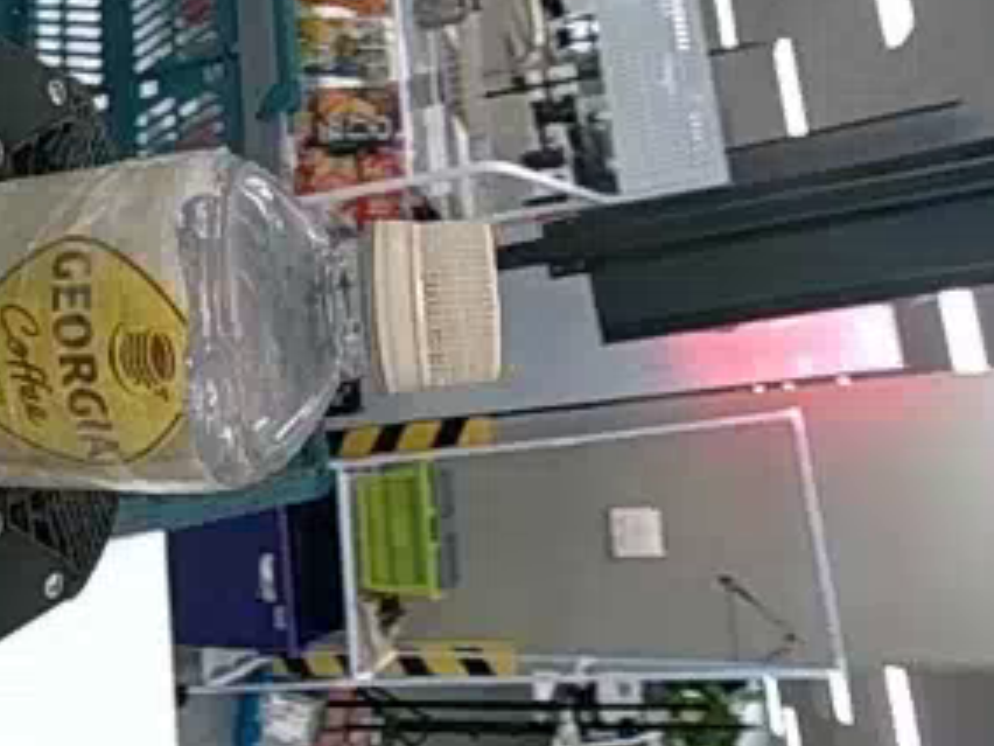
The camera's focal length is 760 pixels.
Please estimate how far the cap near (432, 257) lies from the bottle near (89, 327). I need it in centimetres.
6.0
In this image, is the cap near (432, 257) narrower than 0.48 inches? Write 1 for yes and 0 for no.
0
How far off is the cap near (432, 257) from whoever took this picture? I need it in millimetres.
140
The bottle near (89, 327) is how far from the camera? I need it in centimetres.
11.6
